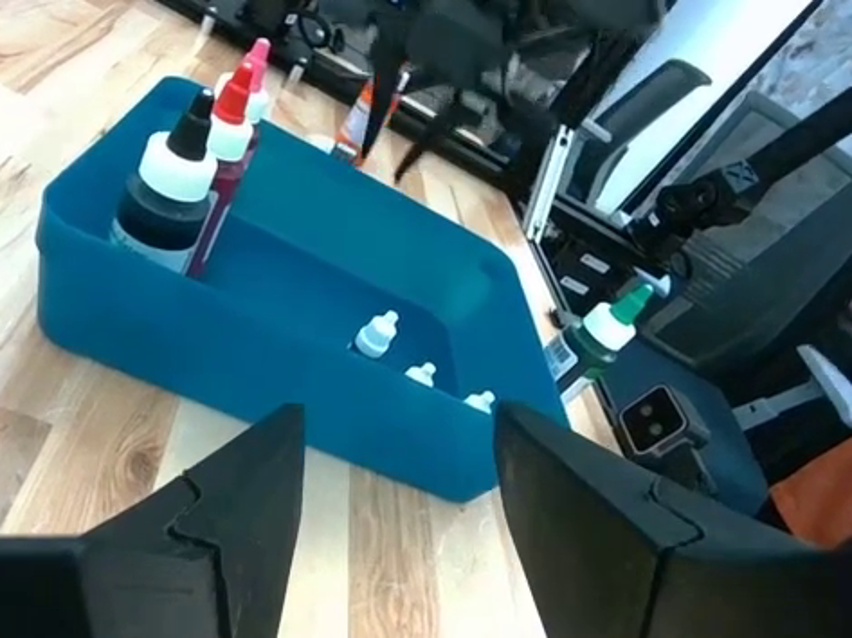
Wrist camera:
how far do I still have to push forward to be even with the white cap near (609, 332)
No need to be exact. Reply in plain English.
Still 23 cm.
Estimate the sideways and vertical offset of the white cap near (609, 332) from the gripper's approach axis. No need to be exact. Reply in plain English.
You'd move 14 cm right and 6 cm down.
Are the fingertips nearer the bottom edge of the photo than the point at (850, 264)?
Yes.
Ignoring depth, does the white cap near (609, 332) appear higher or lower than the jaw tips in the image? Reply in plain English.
The white cap near (609, 332) is higher in the image.
